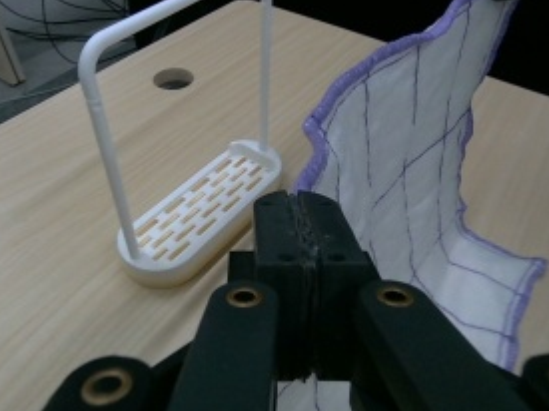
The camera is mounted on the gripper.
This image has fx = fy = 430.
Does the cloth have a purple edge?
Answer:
Yes, a purple edge.
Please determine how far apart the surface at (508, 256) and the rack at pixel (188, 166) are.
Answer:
29.1 centimetres
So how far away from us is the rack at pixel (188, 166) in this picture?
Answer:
41.5 centimetres
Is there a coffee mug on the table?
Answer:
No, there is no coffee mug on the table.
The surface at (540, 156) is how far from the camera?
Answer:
45.3 centimetres
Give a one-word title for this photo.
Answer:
Workbench
